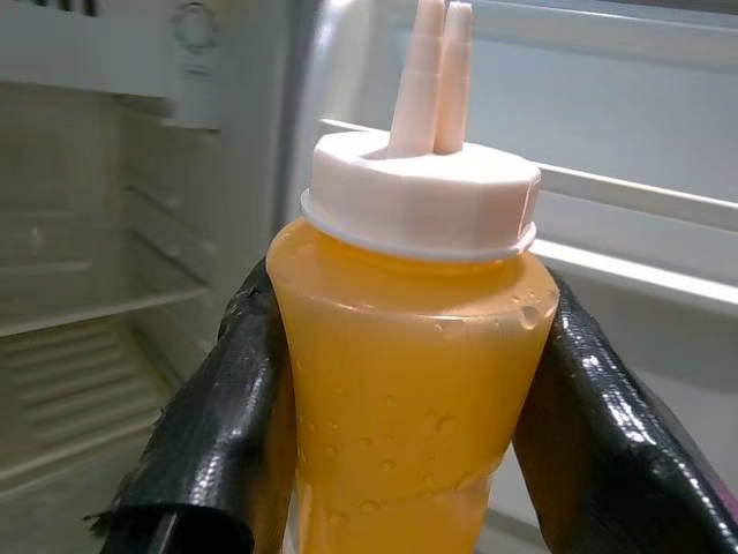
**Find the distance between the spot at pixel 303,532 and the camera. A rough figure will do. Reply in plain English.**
Approximately 85 millimetres.

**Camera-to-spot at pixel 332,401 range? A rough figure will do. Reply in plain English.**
67 millimetres, roughly.

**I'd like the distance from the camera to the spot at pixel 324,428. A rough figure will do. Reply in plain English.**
That's 70 millimetres.

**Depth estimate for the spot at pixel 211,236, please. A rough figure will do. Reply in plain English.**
Its depth is about 464 millimetres.

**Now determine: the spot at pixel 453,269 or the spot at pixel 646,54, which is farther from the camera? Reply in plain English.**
The spot at pixel 646,54, by depth.

